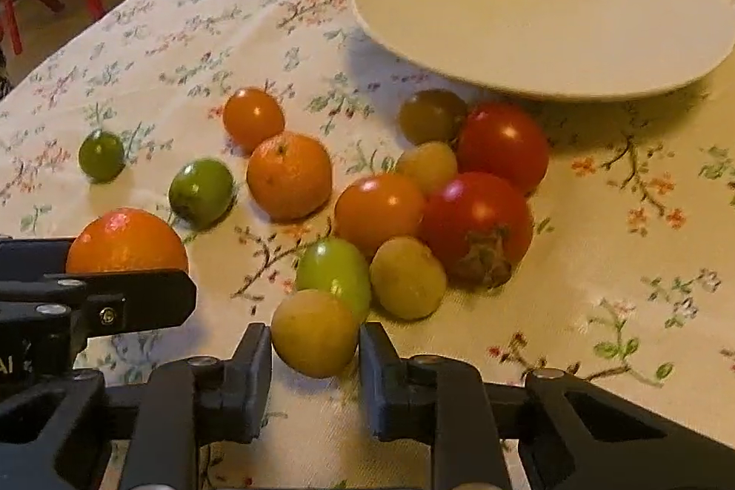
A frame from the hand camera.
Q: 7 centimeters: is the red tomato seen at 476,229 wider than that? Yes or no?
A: No.
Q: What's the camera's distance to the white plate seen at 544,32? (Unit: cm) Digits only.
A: 28.5
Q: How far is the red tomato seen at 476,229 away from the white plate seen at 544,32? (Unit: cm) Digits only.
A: 17.4
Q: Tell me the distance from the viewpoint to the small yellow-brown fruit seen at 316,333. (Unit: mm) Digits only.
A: 138
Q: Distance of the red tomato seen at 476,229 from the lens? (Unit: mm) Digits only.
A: 174
